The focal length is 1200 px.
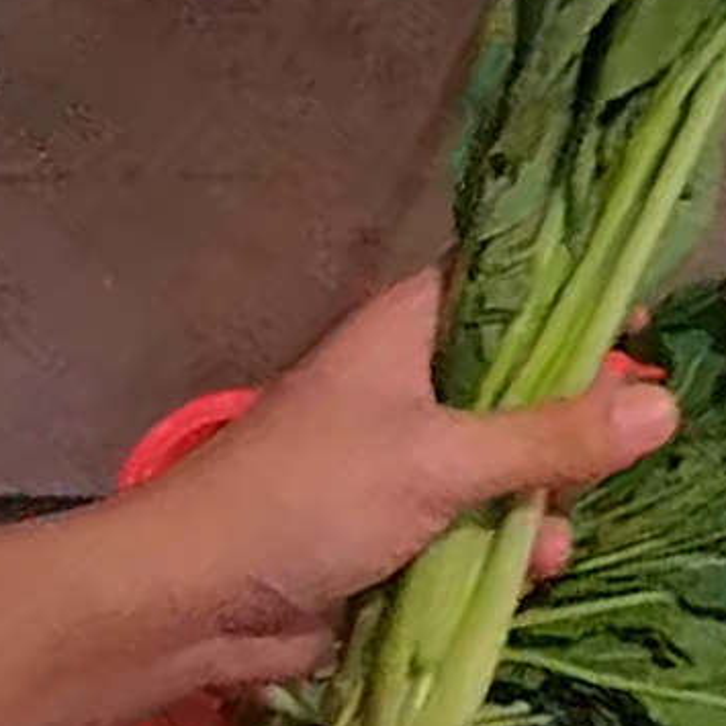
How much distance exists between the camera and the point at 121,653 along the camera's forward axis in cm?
29.8

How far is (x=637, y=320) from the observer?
335 millimetres

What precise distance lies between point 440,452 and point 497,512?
0.032 metres

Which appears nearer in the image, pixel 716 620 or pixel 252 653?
pixel 252 653

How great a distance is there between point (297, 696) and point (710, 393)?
13.01 inches

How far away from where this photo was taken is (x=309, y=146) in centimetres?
43.6

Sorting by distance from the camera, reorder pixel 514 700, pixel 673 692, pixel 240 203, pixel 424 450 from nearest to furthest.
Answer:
1. pixel 424 450
2. pixel 240 203
3. pixel 673 692
4. pixel 514 700

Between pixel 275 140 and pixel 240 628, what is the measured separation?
187 millimetres

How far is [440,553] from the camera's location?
31.5 centimetres

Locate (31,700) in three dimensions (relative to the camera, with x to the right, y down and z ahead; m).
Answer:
(-0.078, 0.080, 0.304)

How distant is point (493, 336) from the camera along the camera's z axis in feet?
1.029

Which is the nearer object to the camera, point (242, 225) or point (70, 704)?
point (70, 704)

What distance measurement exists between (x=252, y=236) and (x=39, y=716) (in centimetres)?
20.2

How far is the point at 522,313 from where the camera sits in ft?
1.031

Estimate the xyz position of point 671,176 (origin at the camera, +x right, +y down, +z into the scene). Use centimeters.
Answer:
(8.3, -5.0, 31.5)

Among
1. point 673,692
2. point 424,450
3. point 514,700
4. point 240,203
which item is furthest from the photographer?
point 514,700

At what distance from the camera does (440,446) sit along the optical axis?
11.66 inches

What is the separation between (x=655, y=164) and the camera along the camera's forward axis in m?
0.315

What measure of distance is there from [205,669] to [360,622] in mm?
42

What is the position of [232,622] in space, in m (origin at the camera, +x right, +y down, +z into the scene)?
(-0.031, 0.062, 0.301)

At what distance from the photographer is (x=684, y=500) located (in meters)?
0.655

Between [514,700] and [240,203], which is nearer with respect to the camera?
[240,203]

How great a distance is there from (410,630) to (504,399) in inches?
2.52
